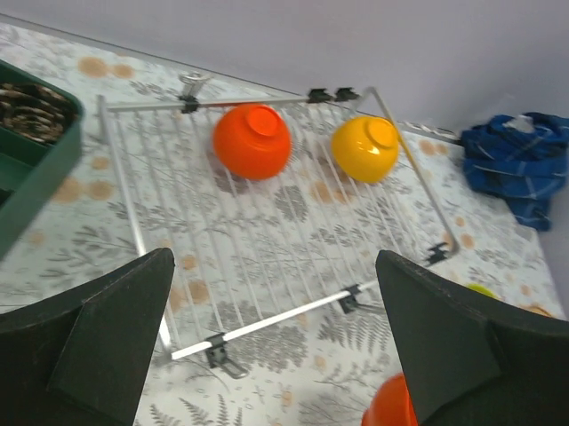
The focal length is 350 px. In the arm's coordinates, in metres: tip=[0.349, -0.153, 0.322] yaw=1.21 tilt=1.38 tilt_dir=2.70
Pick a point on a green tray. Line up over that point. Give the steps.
Green tray: pixel (28, 188)
Where the gripper would land: (175, 345)
Error right in the picture ≈ -0.169 m
Error up in the picture ≈ 0.129 m
Picture right, in the arm's axes = (cos(yaw), sin(yaw)) = (cos(1.21), sin(1.21)) = (0.353, 0.936)
Picture up, in the arm's axes = (-sin(yaw), cos(yaw)) = (-0.936, 0.353)
Move = error right · picture right + error up · picture up = -0.169 · (0.353, 0.936) + 0.129 · (-0.936, 0.353) = (-0.180, -0.113) m
Goal = tip + move = (0.349, -0.153) + (-0.180, -0.113) = (0.169, -0.266) m
Distance to move = √((-0.180)² + (-0.113)²) = 0.213 m
Already lined up (within 0.02 m)? 0.213 ≥ 0.02, so no
